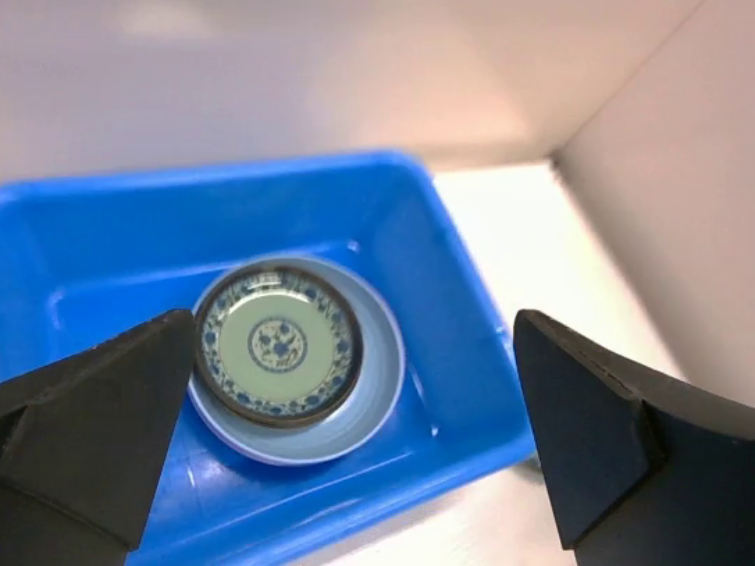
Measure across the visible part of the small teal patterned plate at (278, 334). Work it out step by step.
Actual size ≈ 14.9 cm
Edge pixels: (279, 266), (279, 427)
Apparent size = 427 − 266 = 161 px
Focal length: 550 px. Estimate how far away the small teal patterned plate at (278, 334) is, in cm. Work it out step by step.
Depth = focal length × actual size ÷ apparent size = 550 × 14.9 ÷ 161 = 50.9 cm
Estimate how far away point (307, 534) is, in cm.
34.3
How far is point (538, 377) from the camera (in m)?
0.129
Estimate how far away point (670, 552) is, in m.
0.075
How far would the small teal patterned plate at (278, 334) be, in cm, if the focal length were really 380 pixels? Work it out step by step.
Depth = focal length × actual size ÷ apparent size = 380 × 14.9 ÷ 161 = 35.2 cm
